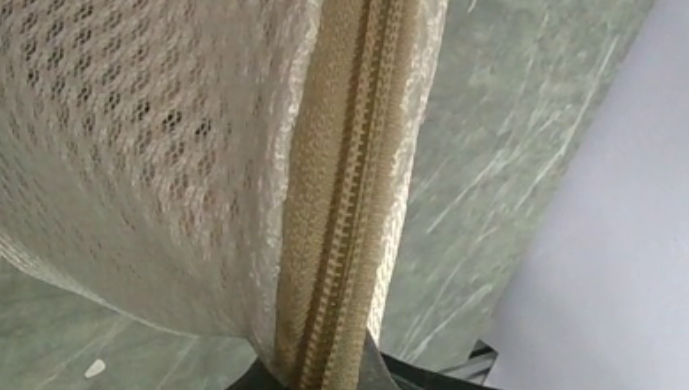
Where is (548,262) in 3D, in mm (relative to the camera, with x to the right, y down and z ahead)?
(192, 63, 709)

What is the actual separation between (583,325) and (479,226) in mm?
195

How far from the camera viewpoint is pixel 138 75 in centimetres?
11.4

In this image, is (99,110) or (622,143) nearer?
(99,110)

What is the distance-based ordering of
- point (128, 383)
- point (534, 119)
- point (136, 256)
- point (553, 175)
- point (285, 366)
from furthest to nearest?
point (553, 175)
point (534, 119)
point (128, 383)
point (136, 256)
point (285, 366)

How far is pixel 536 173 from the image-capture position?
59.8 cm

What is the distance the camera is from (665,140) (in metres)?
0.651

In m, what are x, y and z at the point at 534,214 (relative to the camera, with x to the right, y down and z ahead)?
(0.160, 0.017, 0.637)

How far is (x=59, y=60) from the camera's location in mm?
120

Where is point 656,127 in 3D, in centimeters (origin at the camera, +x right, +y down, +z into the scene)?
(27.0, -5.8, 65.7)

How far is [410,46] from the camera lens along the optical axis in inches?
3.64

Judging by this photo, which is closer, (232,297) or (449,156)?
(232,297)

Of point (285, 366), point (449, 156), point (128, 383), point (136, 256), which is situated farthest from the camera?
point (449, 156)

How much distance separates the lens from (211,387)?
15.89 inches

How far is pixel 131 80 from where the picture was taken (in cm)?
11.4

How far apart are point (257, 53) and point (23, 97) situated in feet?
0.147

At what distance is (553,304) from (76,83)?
2.113 ft

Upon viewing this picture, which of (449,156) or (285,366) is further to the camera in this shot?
(449,156)

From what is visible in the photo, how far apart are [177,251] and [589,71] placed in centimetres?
51.4

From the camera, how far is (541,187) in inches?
24.44

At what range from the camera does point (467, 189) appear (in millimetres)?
518
